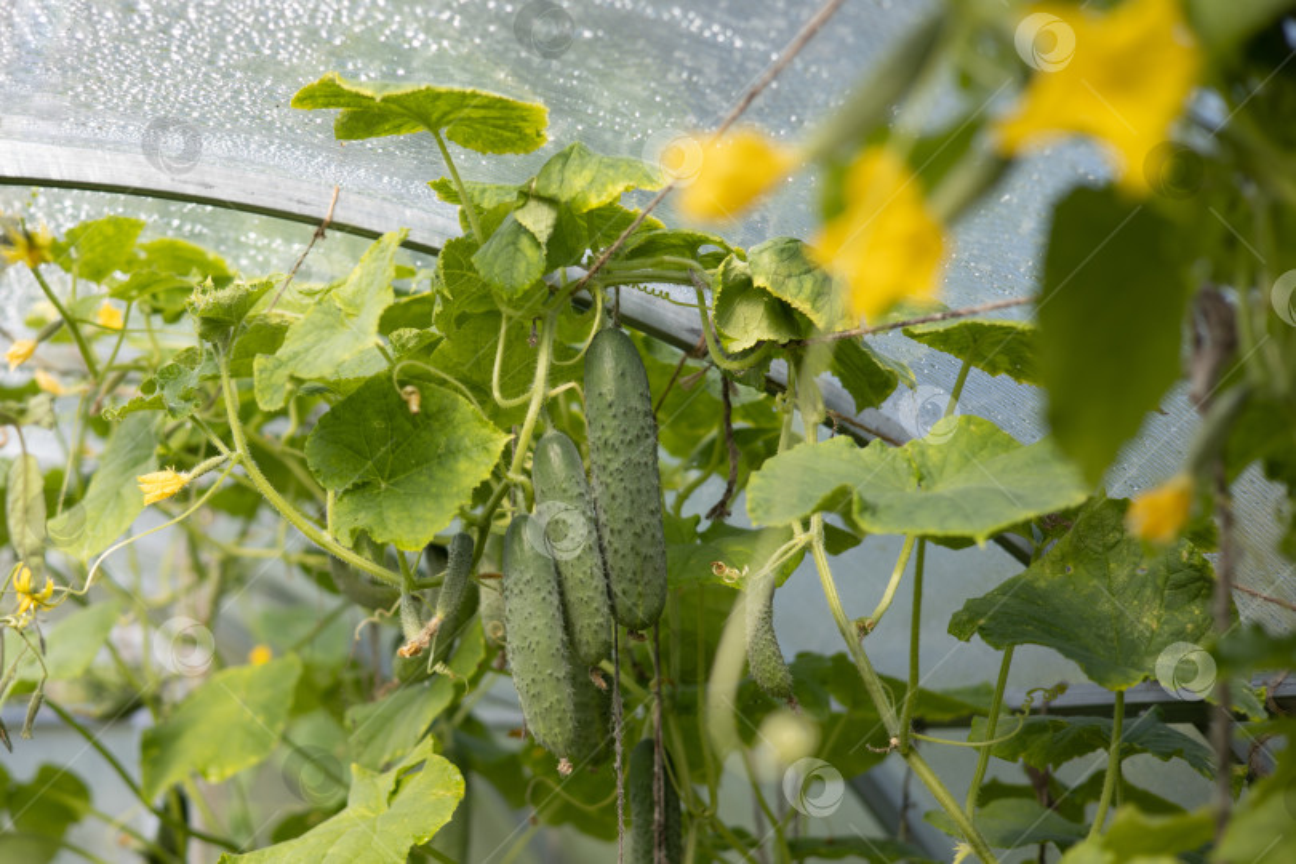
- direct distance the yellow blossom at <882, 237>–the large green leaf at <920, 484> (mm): 290
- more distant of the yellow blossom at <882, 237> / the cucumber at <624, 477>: cucumber
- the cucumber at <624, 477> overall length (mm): 124
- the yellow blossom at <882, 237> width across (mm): 39
